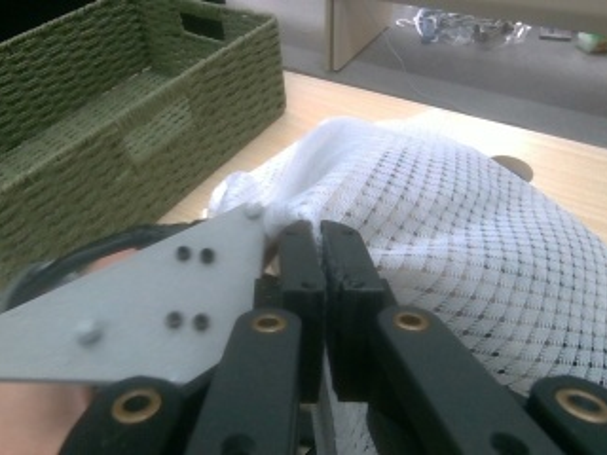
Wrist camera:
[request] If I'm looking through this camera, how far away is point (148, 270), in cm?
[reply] 11.6
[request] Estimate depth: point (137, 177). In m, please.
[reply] 0.371
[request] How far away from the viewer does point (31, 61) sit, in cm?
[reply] 47.5
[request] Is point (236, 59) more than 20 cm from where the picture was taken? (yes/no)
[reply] Yes.
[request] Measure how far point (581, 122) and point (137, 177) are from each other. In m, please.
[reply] 1.831
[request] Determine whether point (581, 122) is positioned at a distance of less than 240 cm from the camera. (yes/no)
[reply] Yes.
